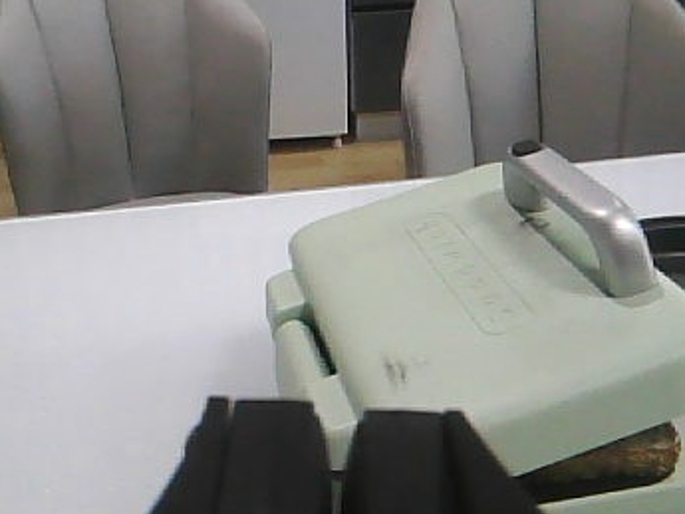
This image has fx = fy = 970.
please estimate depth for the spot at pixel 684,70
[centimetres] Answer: I'd estimate 139.0 centimetres.
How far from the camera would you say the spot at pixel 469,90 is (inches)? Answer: Its depth is about 56.2 inches.
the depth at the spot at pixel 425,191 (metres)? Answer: The spot at pixel 425,191 sits about 0.613 metres away.
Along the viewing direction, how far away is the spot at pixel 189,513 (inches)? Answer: It's about 3.5 inches away.
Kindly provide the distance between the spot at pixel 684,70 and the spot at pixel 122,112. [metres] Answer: About 0.950 metres apart.
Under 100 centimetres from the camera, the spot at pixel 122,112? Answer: No
